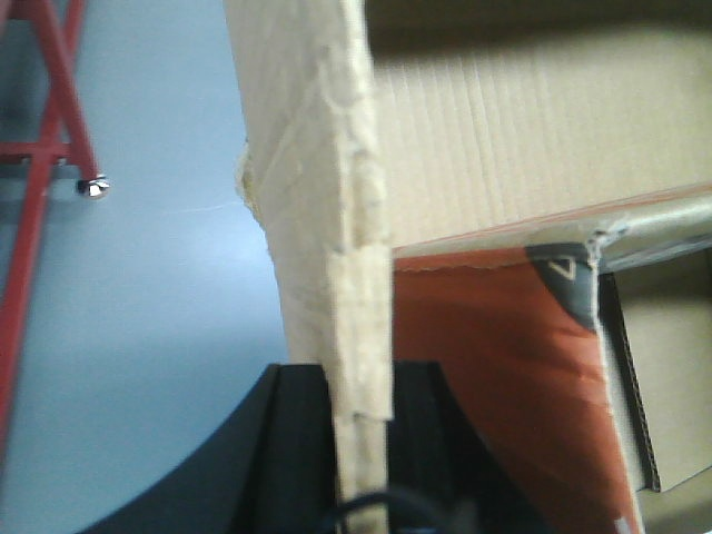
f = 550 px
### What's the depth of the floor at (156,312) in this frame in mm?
1087

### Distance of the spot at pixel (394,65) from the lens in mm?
285

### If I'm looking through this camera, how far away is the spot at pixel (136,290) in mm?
1081

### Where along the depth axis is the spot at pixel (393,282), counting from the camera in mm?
225

